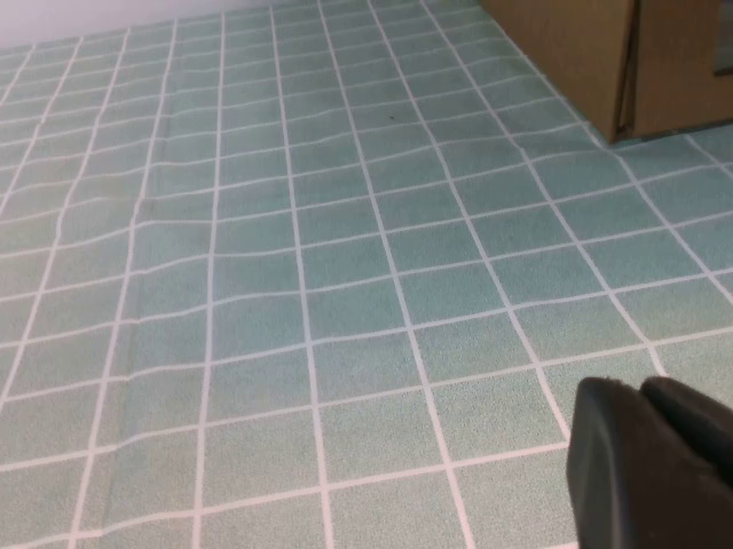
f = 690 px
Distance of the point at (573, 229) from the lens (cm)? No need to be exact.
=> Approximately 35 centimeters.
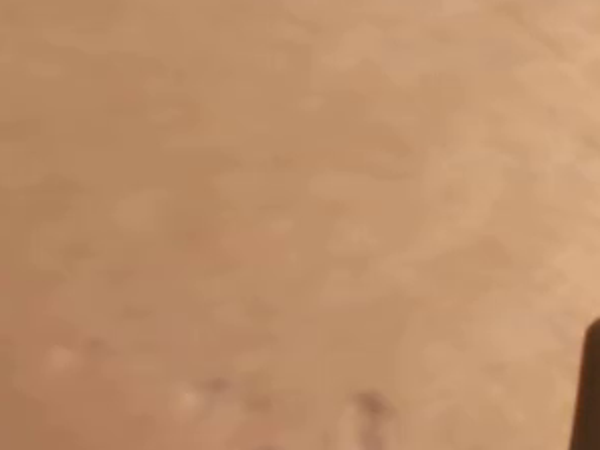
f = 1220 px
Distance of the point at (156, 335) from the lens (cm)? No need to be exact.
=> Approximately 17 centimeters.
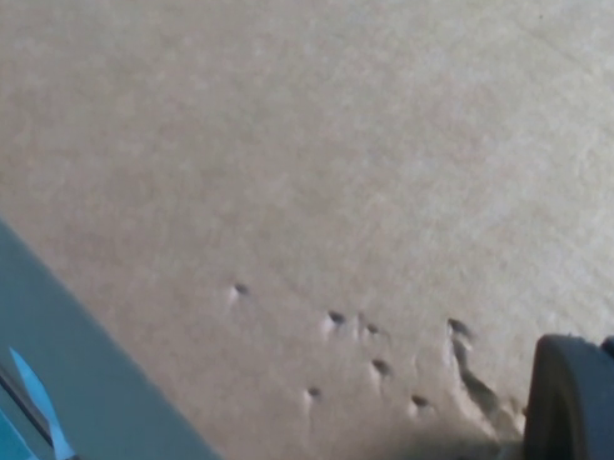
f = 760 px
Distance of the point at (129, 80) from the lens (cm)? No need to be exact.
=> Approximately 17 centimeters.
